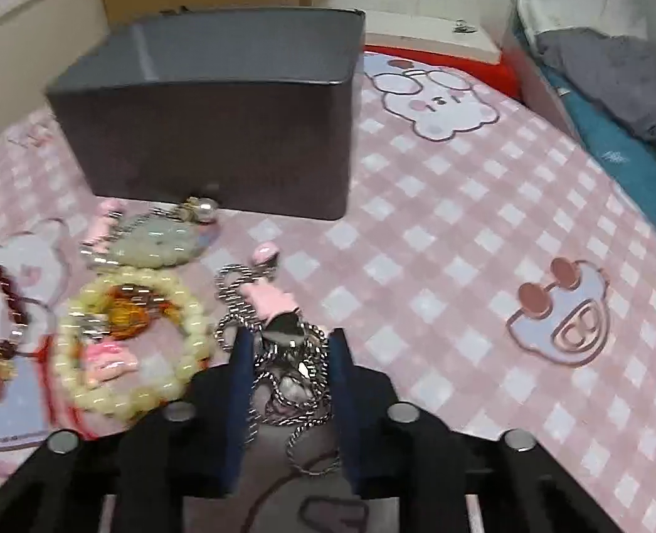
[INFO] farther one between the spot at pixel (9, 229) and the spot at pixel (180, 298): The spot at pixel (9, 229).
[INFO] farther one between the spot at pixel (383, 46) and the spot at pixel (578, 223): The spot at pixel (383, 46).
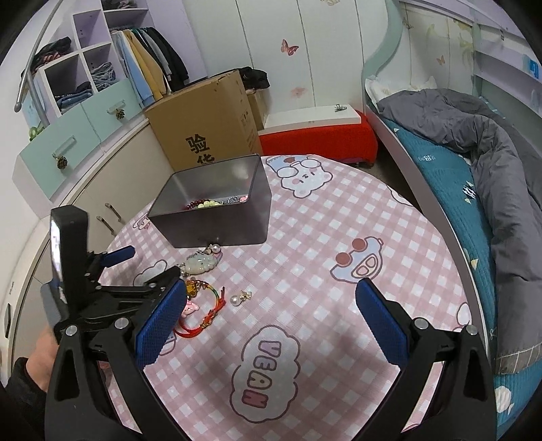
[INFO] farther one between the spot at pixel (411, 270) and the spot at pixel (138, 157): The spot at pixel (138, 157).
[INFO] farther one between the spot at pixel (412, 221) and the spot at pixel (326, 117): The spot at pixel (326, 117).
